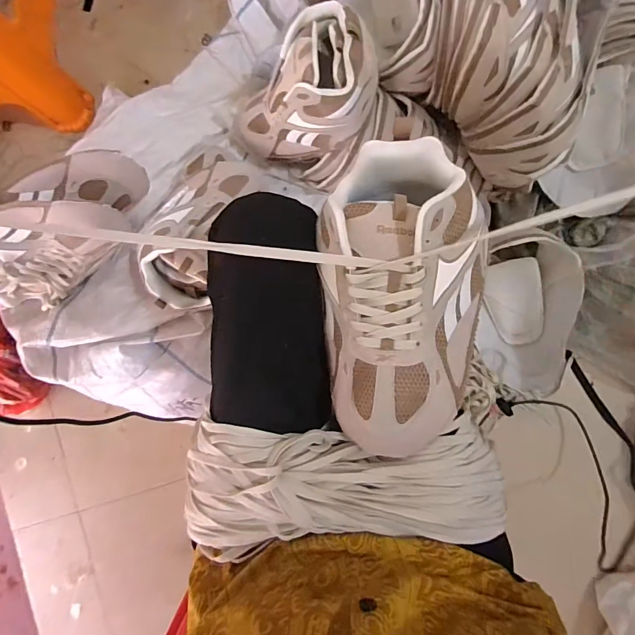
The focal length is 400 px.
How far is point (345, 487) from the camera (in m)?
0.336
